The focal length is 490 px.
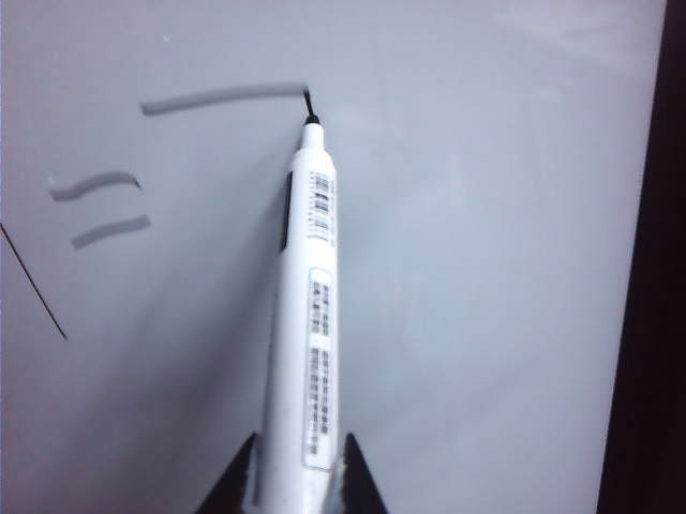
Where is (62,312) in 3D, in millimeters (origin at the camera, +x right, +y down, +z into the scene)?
(-133, 26, 228)

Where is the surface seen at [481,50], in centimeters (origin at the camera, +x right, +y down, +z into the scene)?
(3.9, -6.0, 14.3)

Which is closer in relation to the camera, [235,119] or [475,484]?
[235,119]

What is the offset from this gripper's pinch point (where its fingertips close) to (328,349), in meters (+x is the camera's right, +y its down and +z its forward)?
(0.005, -0.017, 0.007)

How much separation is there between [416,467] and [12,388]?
22.0 cm

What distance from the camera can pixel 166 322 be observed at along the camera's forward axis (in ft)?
0.725

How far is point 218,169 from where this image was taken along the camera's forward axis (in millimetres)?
177

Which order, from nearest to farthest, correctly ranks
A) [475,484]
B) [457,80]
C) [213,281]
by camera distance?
[457,80]
[213,281]
[475,484]

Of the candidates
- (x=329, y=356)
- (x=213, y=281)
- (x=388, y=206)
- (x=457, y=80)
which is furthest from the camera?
(x=213, y=281)

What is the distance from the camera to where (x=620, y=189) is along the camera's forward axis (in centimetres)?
15.9

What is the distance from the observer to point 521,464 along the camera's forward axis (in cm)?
23.4

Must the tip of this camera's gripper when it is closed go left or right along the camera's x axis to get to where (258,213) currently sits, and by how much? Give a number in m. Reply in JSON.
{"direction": "left", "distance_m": 0.025}

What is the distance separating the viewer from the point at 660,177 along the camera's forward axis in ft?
0.501

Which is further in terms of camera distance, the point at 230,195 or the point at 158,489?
the point at 158,489

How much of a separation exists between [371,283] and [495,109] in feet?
0.258

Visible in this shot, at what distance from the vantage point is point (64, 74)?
0.549ft

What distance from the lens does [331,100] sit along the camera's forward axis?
158mm

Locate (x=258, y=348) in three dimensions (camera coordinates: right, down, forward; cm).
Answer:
(-4.1, 4.2, 22.0)

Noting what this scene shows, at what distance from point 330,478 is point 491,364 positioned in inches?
5.37

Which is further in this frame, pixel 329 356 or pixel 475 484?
pixel 475 484

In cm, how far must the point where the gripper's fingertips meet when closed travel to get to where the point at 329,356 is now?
1.8

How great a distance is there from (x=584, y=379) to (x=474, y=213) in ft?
0.295

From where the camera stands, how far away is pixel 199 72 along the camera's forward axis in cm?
16.0

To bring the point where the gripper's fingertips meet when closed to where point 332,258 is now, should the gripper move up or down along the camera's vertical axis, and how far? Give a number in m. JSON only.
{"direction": "up", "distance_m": 0.036}

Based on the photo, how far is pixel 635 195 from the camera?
0.159 metres

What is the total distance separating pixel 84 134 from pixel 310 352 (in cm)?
13.4
